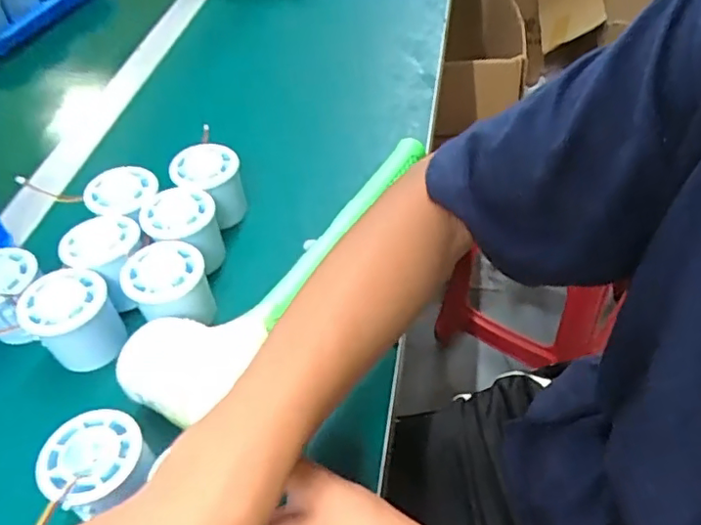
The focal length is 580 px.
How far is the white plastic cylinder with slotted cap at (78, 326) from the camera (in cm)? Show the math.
Edges: (35, 280), (117, 356)
True size ≈ 8.2 cm
Size in the image = √((117 − 35)² + (356 − 280)²) = 112 px
Depth = focal length × true size ÷ size in the image = 580 × 8.2 ÷ 112 = 42.5 cm
